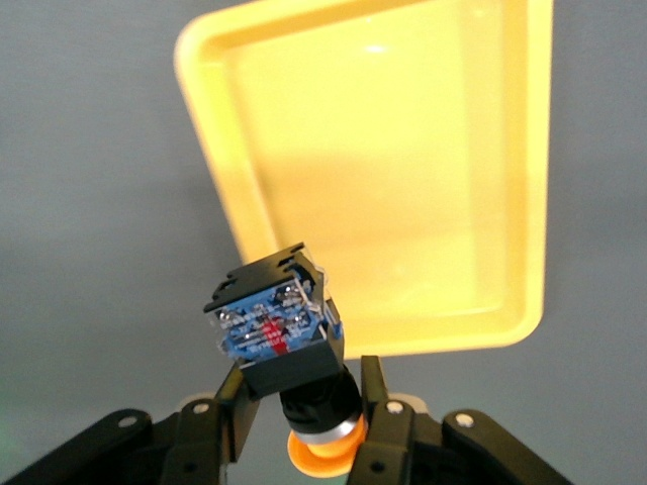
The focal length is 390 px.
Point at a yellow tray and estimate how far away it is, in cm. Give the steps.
Location: (371, 131)
Edge pixels: (213, 178), (546, 178)
Span in pixels = 546 − 213 = 333 px
True span ≈ 27.1 cm
Distance = focal length × true span / span in pixels = 390 × 27.1 / 333 = 31.7 cm
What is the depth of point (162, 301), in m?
0.449
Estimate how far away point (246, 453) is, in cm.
56.6
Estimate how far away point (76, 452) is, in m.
0.096
